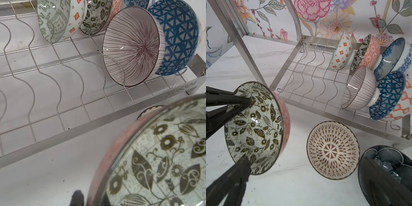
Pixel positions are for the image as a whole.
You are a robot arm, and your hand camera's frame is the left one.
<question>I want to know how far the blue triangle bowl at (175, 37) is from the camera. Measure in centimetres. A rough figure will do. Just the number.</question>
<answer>32</answer>
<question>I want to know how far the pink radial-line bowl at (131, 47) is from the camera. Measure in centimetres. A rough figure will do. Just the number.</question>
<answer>34</answer>
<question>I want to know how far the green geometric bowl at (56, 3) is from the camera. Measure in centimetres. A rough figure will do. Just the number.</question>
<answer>36</answer>
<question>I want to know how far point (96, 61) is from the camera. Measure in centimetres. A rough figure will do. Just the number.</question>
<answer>39</answer>
